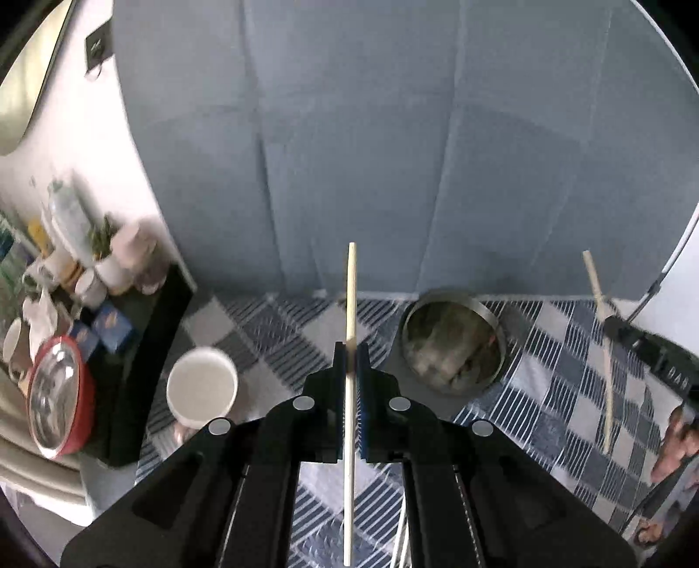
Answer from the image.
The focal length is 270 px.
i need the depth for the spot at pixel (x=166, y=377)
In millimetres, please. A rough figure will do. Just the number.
329

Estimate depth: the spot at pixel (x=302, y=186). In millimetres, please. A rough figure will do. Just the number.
296

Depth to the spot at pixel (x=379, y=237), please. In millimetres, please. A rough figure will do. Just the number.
350

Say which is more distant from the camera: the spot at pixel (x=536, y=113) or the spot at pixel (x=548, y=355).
spot at pixel (x=548, y=355)

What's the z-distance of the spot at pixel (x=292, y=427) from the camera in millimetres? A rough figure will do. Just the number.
69

